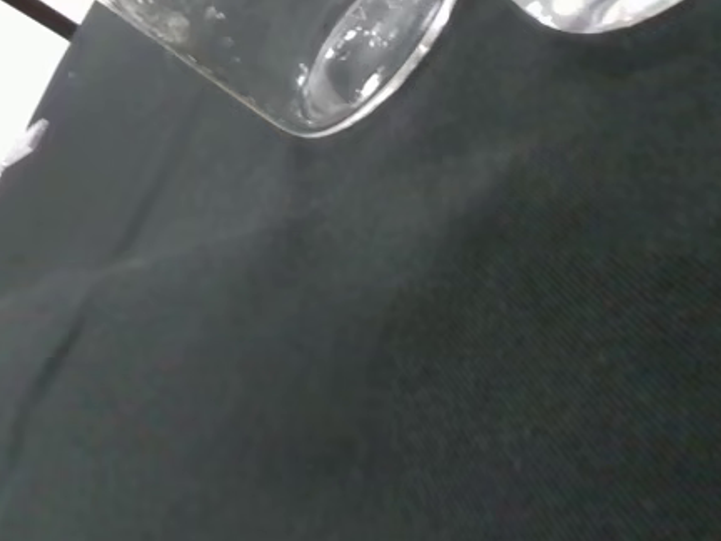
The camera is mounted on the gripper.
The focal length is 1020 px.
Input: what depth is the surface at (99,351) at
Measure in millimeters.
Output: 274 millimeters
Input: How far off is the surface at (74,104) from whoever took this picture in millimeters?
Output: 469 millimeters
Input: Compute the depth of the surface at (126,363) in camera coordinates. Measure in millimeters.
Output: 256 millimeters
Input: Need the closer of the surface at (518,518) and the surface at (59,309) to the camera.
Output: the surface at (518,518)
Input: What depth would a depth sensor at the camera report for the surface at (329,486) in millimeters?
Output: 164 millimeters
Input: Calculate the distance from the surface at (99,351) to the surface at (74,104). Measure in millimeters.
Output: 226 millimeters
